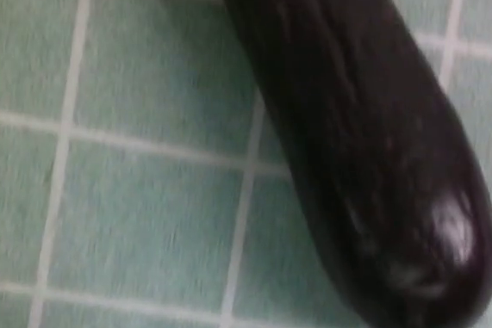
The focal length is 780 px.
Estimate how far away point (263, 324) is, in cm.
20.4
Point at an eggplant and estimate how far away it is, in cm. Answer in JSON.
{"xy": [392, 191], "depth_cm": 17.1}
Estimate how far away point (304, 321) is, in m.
0.205
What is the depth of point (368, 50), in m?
0.171
